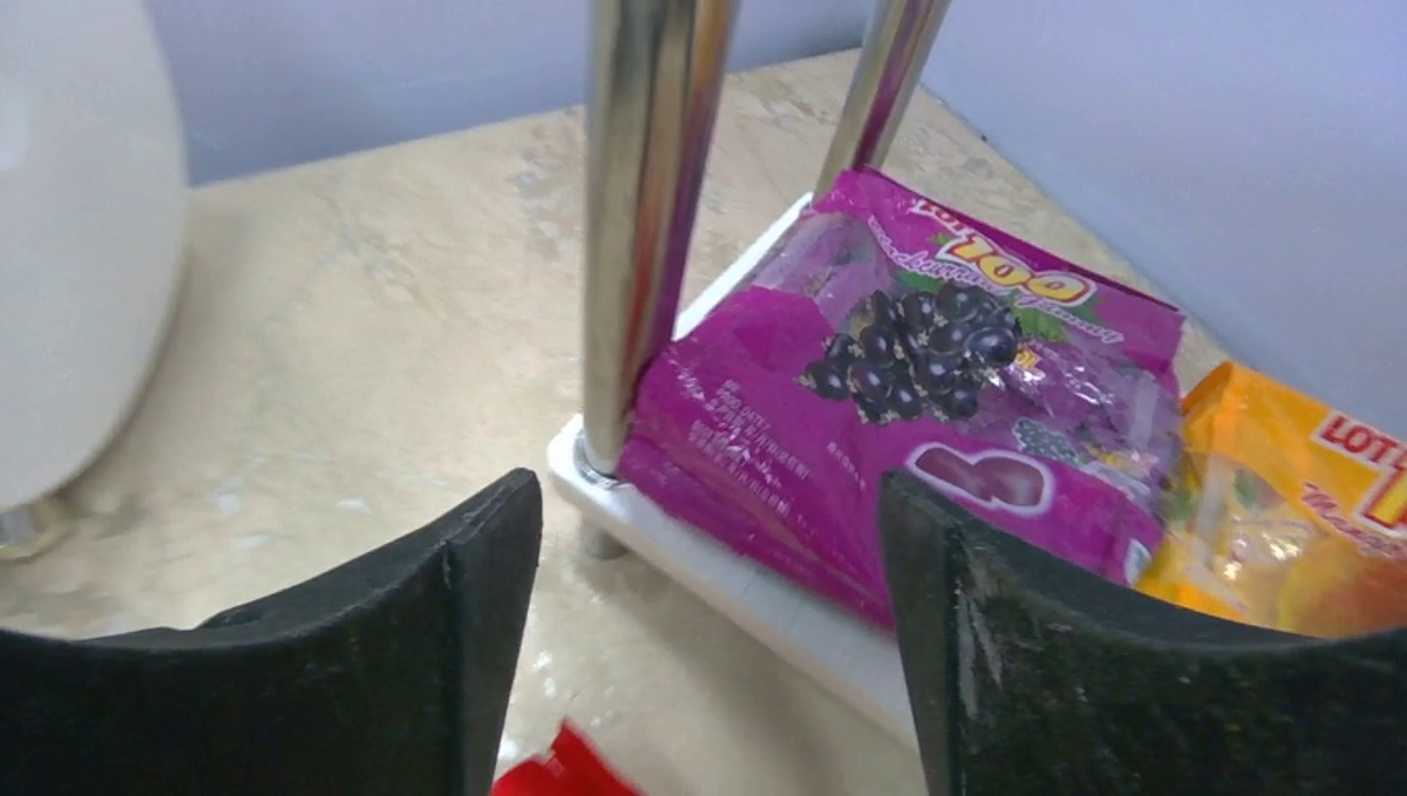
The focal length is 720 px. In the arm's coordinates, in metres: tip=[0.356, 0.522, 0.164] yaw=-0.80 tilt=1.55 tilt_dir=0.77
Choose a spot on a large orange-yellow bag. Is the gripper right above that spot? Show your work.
Large orange-yellow bag: pixel (1281, 554)
Spot straight below the gripper: (652, 693)
Offset right in the picture: about 0.167 m
Offset up in the picture: about 0.011 m
Picture right, in the arm's axes = (cos(yaw), sin(yaw)) = (cos(-0.80), sin(-0.80)) = (0.697, -0.717)
Picture up, in the arm's axes = (-sin(yaw), cos(yaw)) = (0.717, 0.697)
Move = offset right * picture right + offset up * picture up = 0.167 * (0.697, -0.717) + 0.011 * (0.717, 0.697) = (0.124, -0.112) m
New position = tip + move = (0.356, 0.522) + (0.124, -0.112) = (0.480, 0.410) m
Distance to move = sqrt(0.124^2 + (-0.112)^2) = 0.167 m
Lined up (within 0.02 m)? 0.167 >= 0.02, so no
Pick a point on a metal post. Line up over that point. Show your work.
Metal post: pixel (896, 82)
Spot straight below the gripper: (652, 693)
Offset right in the picture: about 0.068 m
Offset up in the picture: about 0.181 m
Picture right, in the arm's axes = (cos(yaw), sin(yaw)) = (cos(-0.80), sin(-0.80)) = (0.697, -0.717)
Picture up, in the arm's axes = (-sin(yaw), cos(yaw)) = (0.717, 0.697)
Move = offset right * picture right + offset up * picture up = 0.068 * (0.697, -0.717) + 0.181 * (0.717, 0.697) = (0.177, 0.077) m
New position = tip + move = (0.356, 0.522) + (0.177, 0.077) = (0.533, 0.599) m
Distance to move = sqrt(0.177^2 + 0.077^2) = 0.193 m
Lined up before moving (within 0.02 m)? 0.193 >= 0.02, so no
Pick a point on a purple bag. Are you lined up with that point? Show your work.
Purple bag: pixel (916, 349)
Spot straight below the gripper: (652, 693)
Offset right in the picture: about 0.069 m
Offset up in the picture: about 0.074 m
Picture right, in the arm's axes = (cos(yaw), sin(yaw)) = (cos(-0.80), sin(-0.80)) = (0.697, -0.717)
Picture up, in the arm's axes = (-sin(yaw), cos(yaw)) = (0.717, 0.697)
Move = offset right * picture right + offset up * picture up = 0.069 * (0.697, -0.717) + 0.074 * (0.717, 0.697) = (0.101, 0.002) m
New position = tip + move = (0.356, 0.522) + (0.101, 0.002) = (0.457, 0.524) m
Distance to move = sqrt(0.101^2 + 0.002^2) = 0.101 m
Lined up (within 0.02 m)? 0.101 >= 0.02, so no
